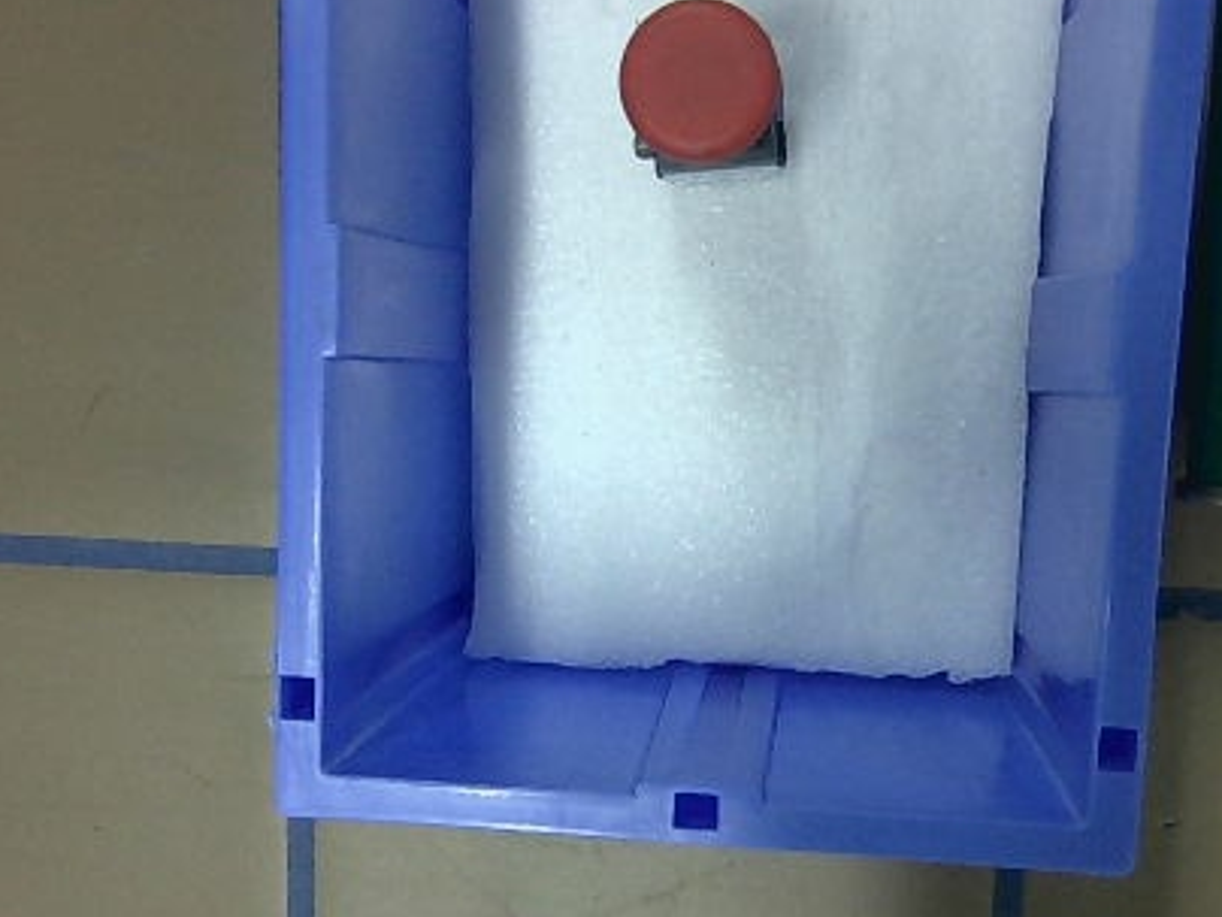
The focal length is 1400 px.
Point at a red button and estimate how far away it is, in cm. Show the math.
Location: (703, 65)
Endpoints: (621, 81), (778, 81)
Span in the image = 778 - 621 = 157 px
Actual span ≈ 3.7 cm
Distance = focal length * actual span / span in the image = 1400 * 3.7 / 157 = 33.0 cm
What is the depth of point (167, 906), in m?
0.483
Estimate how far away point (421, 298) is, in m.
0.380
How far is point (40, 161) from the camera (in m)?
0.455
